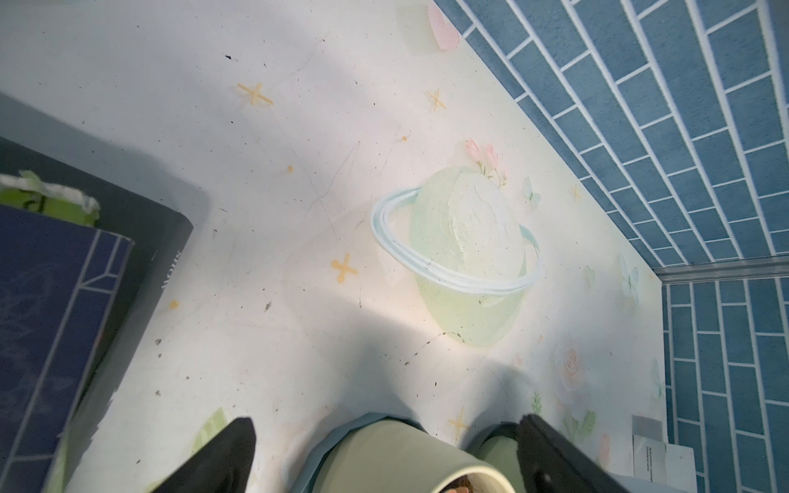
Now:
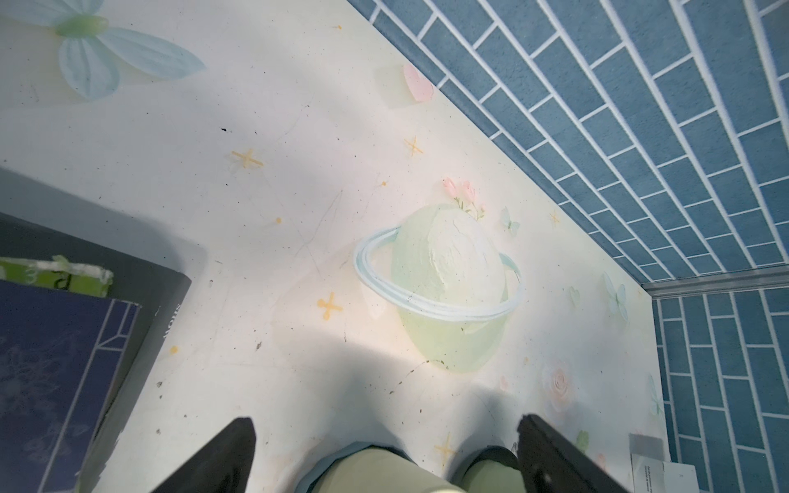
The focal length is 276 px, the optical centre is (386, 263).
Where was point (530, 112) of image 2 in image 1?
[562, 72]
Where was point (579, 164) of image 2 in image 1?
[607, 135]
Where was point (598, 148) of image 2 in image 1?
[631, 117]
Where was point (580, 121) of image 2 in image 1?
[615, 83]
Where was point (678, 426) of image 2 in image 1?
[677, 410]
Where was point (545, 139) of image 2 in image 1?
[574, 105]
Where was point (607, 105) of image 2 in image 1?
[649, 65]
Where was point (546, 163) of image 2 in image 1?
[571, 132]
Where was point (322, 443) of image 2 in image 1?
[335, 413]
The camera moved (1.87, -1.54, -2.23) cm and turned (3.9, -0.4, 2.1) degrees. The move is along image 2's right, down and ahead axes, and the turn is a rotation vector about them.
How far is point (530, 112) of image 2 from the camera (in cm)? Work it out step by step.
In image 1: (562, 72)
Lens distortion: small, but non-square pixels can throw off triangulation
Depth ≈ 41.4 cm
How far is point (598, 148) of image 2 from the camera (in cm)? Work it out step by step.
In image 1: (631, 117)
Lens distortion: small, but non-square pixels can throw off triangulation
Depth ≈ 43.6 cm
